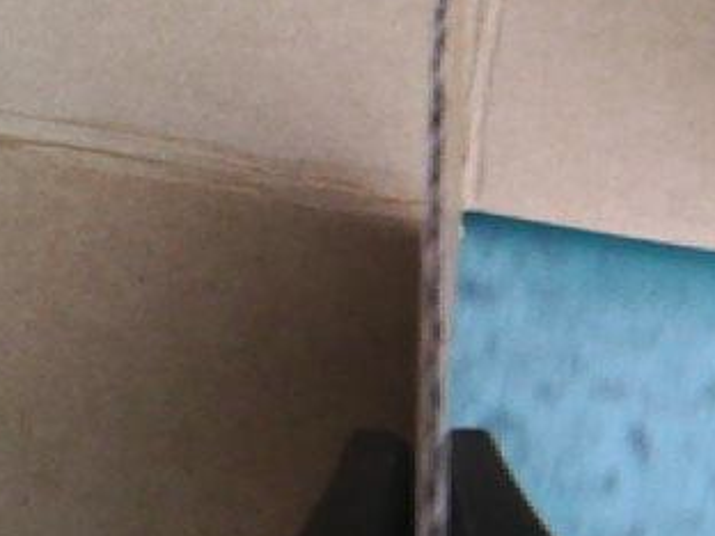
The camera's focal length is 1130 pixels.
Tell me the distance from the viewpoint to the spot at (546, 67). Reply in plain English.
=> The spot at (546, 67) sits 192 millimetres from the camera.
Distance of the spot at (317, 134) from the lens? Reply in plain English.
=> Relative to the camera, the spot at (317, 134) sits at a depth of 186 millimetres.
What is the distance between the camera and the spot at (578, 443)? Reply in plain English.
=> The camera sees the spot at (578, 443) at a depth of 191 millimetres.
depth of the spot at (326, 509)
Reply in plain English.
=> The spot at (326, 509) has a depth from the camera of 101 millimetres.
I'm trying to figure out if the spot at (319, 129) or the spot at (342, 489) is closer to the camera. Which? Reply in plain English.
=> Of the spot at (319, 129) and the spot at (342, 489), the shallower in depth is the spot at (342, 489).
